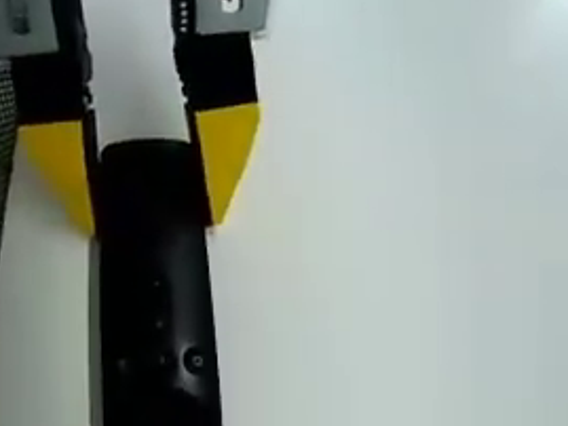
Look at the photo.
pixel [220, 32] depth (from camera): 0.123m
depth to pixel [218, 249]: 0.162m
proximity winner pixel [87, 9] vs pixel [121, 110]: pixel [121, 110]
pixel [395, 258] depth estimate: 0.176m
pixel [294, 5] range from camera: 0.243m
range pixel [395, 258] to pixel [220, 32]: 0.108m
